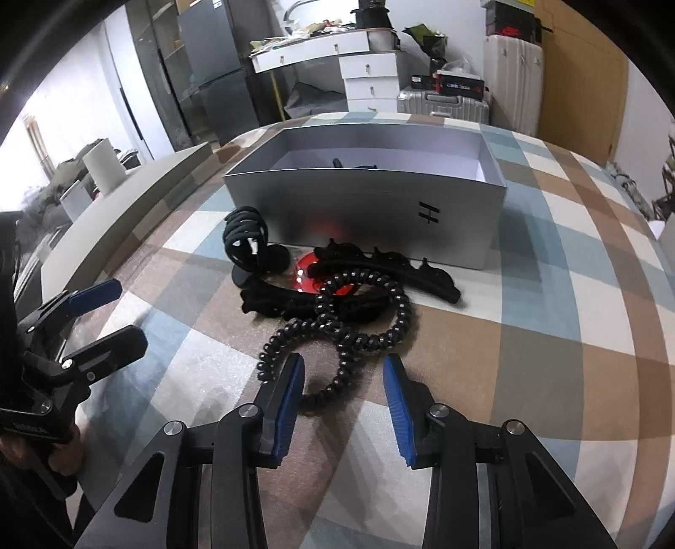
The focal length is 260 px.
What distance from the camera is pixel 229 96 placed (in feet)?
4.54

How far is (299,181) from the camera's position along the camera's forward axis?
0.14 m

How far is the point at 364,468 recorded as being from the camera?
9.8 cm

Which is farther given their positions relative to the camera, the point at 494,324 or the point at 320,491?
the point at 494,324

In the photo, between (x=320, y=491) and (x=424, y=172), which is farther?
(x=424, y=172)

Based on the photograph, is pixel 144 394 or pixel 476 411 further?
pixel 144 394

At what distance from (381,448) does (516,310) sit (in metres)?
0.11

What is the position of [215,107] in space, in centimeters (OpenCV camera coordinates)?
(-102.7, -147.0, 147.4)

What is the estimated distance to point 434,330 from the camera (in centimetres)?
13.7

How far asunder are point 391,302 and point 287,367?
72 mm

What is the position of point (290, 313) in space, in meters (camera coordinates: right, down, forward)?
(-0.031, 0.012, 0.146)

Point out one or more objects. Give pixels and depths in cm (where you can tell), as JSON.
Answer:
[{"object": "black coiled cord", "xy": [338, 334]}, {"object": "red disc", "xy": [305, 283], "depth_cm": 16.1}, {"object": "open silver box", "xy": [363, 211], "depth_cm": 14.5}]

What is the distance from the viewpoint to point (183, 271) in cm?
19.9

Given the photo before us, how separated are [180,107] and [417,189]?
274.8 centimetres

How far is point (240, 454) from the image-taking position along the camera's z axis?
5.5cm

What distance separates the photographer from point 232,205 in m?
0.25

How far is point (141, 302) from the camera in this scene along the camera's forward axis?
18.4 centimetres

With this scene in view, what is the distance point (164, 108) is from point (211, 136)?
684 mm
